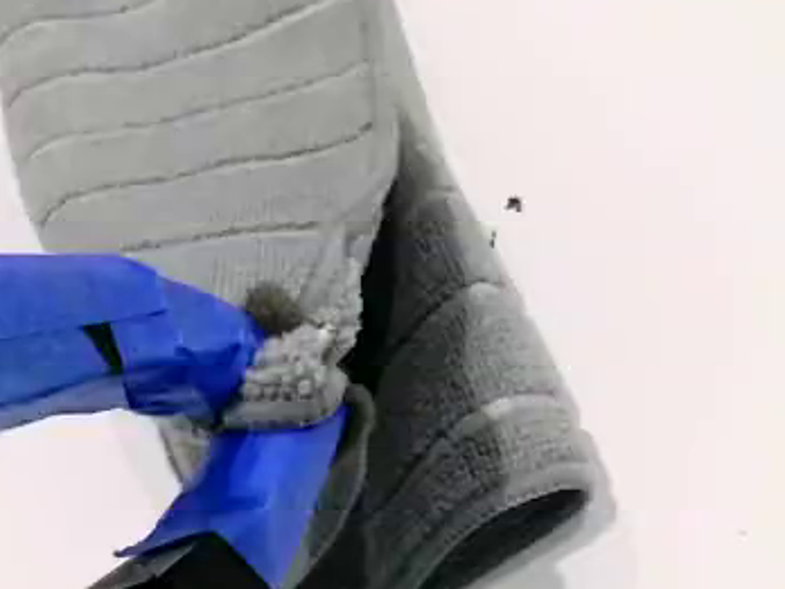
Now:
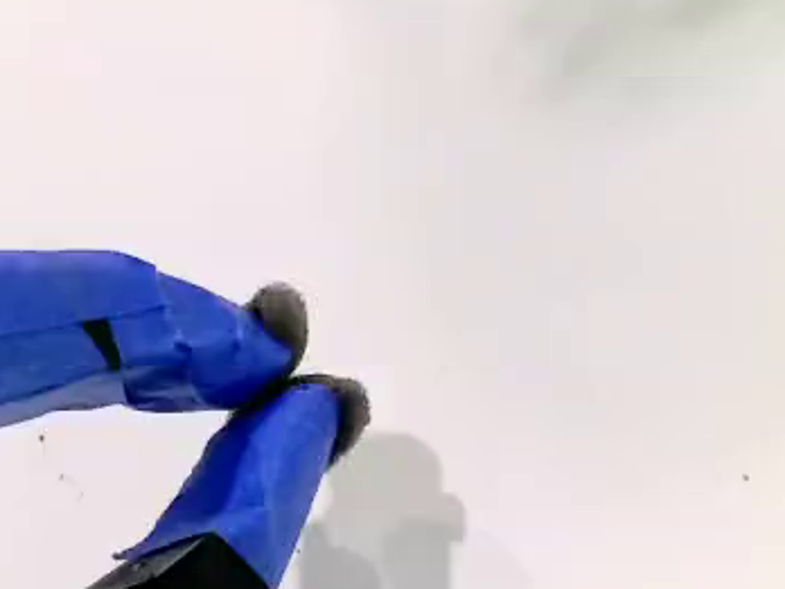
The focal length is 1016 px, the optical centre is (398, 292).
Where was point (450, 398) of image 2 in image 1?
out of view
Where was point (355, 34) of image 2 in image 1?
out of view
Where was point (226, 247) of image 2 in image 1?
[703, 199]
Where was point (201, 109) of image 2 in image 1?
[700, 35]
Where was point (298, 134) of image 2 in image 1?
out of view
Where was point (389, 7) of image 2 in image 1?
out of view
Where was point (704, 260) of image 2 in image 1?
out of view
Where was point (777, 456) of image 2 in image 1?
out of view
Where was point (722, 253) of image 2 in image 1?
out of view
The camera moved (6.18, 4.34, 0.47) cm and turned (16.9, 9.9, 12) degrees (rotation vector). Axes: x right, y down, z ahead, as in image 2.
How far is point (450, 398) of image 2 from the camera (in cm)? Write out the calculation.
Same point in image 1: out of view, so can't triangulate
Depth ≈ 17.7 cm
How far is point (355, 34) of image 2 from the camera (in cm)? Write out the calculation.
Same point in image 1: out of view, so can't triangulate
Depth ≈ 21.0 cm
